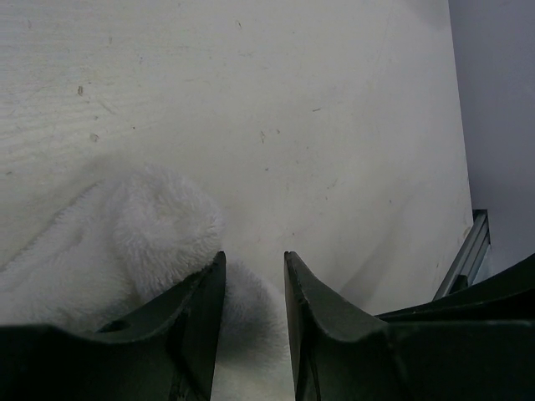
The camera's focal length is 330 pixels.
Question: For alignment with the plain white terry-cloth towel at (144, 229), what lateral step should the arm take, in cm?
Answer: Maybe 4.4cm left.

